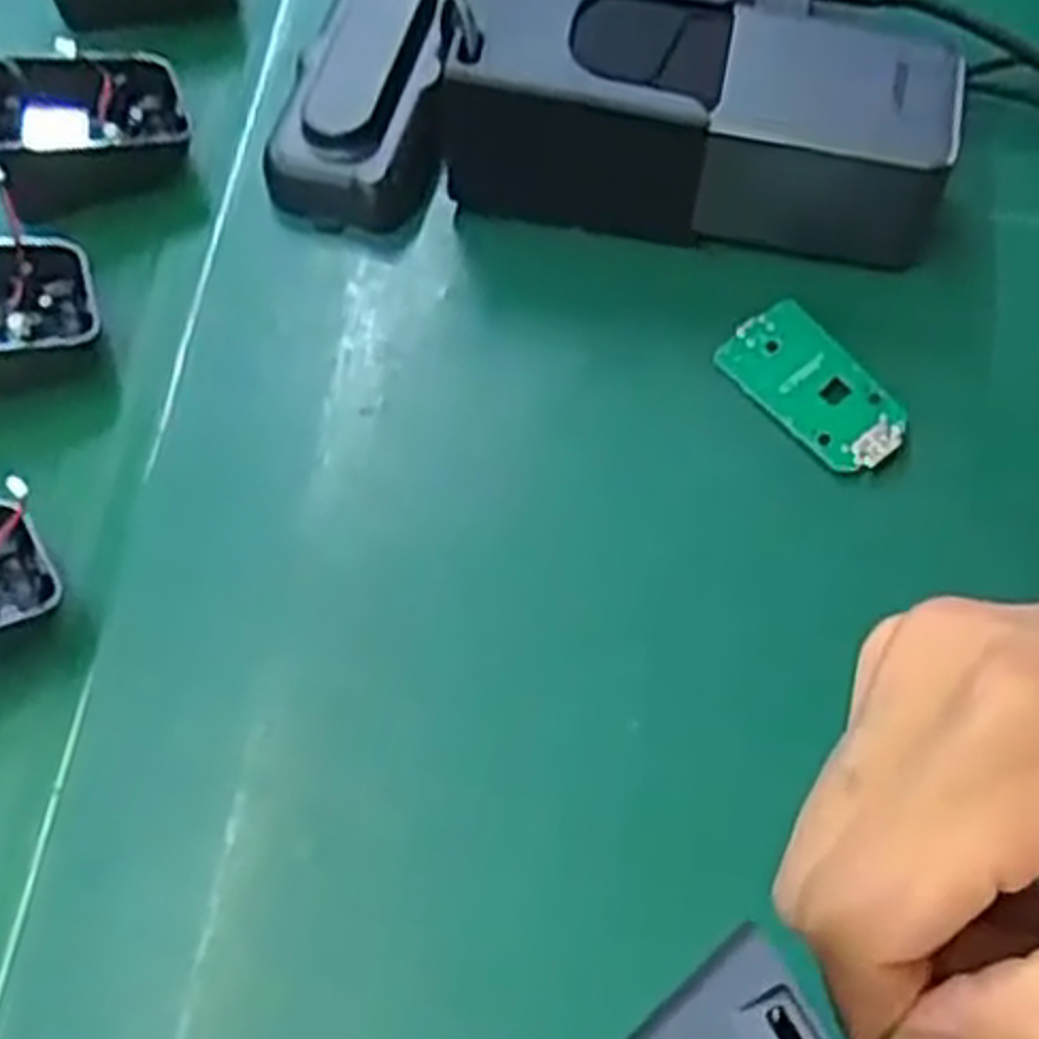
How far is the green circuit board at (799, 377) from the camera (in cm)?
42.5
